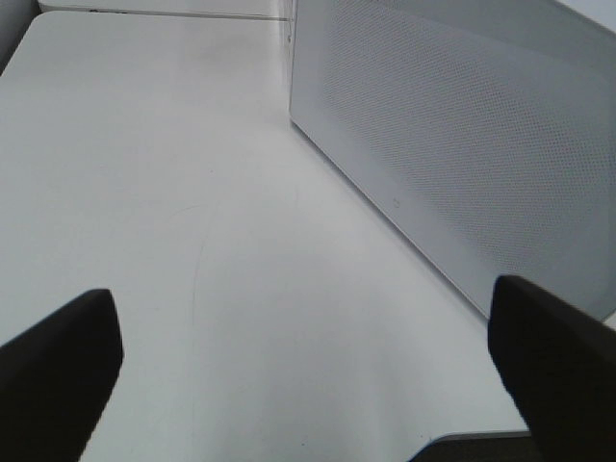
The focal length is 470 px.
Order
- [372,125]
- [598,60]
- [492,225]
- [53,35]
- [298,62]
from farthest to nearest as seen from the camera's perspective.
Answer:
1. [53,35]
2. [298,62]
3. [372,125]
4. [492,225]
5. [598,60]

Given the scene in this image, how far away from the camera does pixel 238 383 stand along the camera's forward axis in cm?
35.1

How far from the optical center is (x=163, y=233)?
0.433 meters

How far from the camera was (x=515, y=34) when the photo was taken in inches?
10.82

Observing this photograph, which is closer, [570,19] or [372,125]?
[570,19]

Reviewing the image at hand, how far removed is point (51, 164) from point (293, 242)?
0.846 ft

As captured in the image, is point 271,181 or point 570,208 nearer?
point 570,208

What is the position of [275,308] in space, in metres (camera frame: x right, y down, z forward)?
(-0.025, 0.081, 0.392)

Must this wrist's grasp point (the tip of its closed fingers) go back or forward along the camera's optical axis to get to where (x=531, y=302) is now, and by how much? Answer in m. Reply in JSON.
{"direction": "back", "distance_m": 0.018}

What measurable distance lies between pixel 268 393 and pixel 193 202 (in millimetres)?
197

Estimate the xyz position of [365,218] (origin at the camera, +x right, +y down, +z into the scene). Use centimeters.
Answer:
(5.7, 0.8, 46.2)

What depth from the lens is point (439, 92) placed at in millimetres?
339

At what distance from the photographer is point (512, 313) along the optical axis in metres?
0.110

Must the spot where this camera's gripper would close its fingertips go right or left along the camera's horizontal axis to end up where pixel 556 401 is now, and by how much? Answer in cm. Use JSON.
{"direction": "right", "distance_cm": 5.0}

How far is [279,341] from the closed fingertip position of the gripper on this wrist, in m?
0.264

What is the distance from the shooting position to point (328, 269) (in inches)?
16.55

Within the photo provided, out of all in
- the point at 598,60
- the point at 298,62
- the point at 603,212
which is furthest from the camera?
the point at 298,62

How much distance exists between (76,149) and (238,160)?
16.6cm

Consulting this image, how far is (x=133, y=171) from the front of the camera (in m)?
0.481

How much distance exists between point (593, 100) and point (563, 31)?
40 mm

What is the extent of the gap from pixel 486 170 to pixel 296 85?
243mm

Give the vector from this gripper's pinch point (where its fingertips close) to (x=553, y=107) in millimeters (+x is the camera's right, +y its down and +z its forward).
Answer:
(140, -90, 150)

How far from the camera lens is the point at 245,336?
0.374 meters

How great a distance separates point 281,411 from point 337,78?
0.936 feet

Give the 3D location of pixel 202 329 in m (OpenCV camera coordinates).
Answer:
(-0.082, 0.094, 0.375)

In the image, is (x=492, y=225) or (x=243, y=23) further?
(x=243, y=23)

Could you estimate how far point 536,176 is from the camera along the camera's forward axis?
0.298 meters
